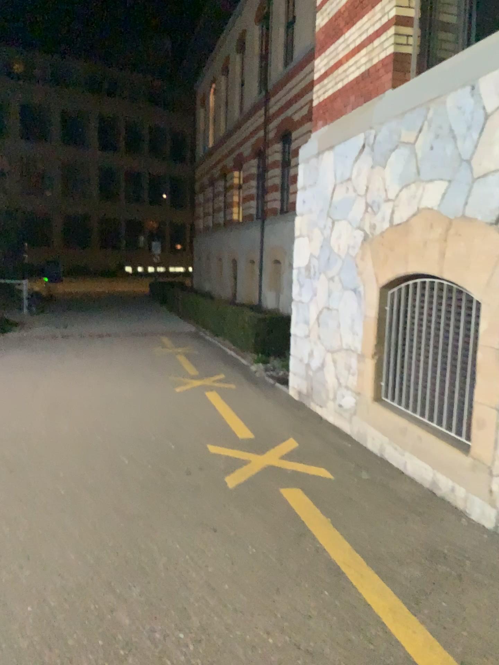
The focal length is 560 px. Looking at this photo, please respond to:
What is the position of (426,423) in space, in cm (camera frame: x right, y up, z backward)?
(131, -72, -410)

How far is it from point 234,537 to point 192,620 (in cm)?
79

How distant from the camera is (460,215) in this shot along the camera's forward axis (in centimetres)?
353

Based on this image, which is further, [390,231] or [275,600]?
[390,231]

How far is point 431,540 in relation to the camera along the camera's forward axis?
10.3 feet

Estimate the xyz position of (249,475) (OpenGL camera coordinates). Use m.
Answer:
(0.01, -1.12, -4.16)

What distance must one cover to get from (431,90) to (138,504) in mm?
3431

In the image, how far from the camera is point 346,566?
9.41 ft

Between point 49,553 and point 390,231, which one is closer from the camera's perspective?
point 49,553

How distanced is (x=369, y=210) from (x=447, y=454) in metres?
2.13

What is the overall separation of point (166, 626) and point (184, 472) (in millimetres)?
1831

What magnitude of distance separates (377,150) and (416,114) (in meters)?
0.58

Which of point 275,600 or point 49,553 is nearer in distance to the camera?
point 275,600

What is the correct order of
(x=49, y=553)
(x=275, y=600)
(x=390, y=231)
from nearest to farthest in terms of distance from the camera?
(x=275, y=600)
(x=49, y=553)
(x=390, y=231)

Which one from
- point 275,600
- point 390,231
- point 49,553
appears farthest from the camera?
point 390,231

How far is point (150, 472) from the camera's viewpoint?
4.22 m

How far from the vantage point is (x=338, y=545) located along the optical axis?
309cm

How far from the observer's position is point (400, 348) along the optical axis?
4.42 m

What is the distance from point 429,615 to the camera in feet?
8.11

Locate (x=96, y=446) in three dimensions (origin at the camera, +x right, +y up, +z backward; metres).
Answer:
(-1.31, -1.05, -4.81)

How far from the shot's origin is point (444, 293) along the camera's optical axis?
393 centimetres

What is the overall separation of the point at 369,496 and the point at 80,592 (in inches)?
78.1

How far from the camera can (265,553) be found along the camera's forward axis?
9.94 ft
